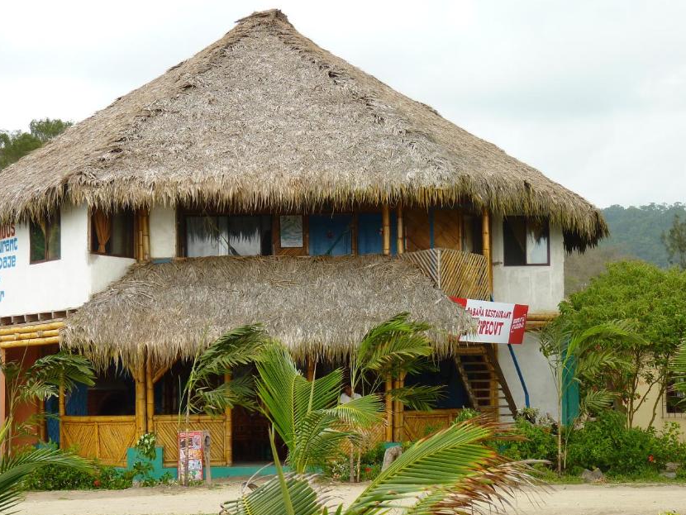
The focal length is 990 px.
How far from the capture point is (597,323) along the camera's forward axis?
52.3ft

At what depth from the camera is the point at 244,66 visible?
2040 centimetres

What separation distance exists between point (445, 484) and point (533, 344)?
15.0 meters

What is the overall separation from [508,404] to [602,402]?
3022 millimetres

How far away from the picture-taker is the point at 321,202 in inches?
679

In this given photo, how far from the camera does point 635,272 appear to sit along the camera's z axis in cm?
1726

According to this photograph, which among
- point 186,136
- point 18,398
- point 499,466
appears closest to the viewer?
point 499,466

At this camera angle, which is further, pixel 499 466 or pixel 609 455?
pixel 609 455

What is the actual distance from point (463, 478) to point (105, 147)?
14.6m

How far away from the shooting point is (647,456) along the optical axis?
15473 millimetres

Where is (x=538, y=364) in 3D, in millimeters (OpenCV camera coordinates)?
(3652, 1992, 18455)

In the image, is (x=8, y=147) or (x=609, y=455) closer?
(x=609, y=455)

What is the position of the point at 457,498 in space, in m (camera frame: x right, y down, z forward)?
(0.43, 0.91, 3.73)

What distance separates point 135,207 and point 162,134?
1966 millimetres

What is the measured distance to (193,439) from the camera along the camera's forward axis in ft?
50.4

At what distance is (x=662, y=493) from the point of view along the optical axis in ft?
43.2

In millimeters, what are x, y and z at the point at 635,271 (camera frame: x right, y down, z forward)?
(5117, 245, 17272)

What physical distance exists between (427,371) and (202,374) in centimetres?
598

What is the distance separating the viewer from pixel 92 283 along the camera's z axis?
54.0 ft

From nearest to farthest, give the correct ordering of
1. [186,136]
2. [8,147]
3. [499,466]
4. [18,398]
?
[499,466] < [18,398] < [186,136] < [8,147]

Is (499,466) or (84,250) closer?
(499,466)

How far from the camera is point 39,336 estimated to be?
637 inches

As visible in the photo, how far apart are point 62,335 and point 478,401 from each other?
7510 mm
